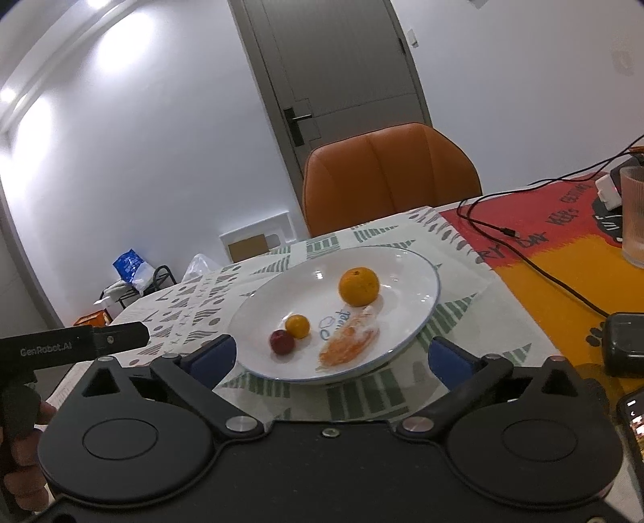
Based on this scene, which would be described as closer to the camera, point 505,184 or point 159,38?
point 505,184

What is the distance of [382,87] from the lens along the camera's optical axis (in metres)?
1.486

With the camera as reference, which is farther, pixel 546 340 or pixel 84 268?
pixel 84 268

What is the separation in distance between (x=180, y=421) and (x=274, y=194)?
175.5 cm

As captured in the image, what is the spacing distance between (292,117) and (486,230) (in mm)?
1464

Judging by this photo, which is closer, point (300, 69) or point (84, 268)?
point (300, 69)

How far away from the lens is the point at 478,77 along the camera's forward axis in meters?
0.898

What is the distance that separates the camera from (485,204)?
48.1 centimetres

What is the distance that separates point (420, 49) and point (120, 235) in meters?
2.254

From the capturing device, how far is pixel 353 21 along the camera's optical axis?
1309mm

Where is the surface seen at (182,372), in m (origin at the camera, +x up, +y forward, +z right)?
(-0.031, 0.075, -0.043)

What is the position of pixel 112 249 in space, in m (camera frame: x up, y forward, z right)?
(0.119, 1.793, -1.616)

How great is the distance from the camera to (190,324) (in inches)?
15.37

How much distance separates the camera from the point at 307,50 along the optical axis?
138.3 cm

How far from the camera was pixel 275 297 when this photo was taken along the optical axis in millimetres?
344

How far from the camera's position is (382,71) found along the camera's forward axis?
144.3cm

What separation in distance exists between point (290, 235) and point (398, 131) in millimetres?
1122

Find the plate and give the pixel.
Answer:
(418, 318)
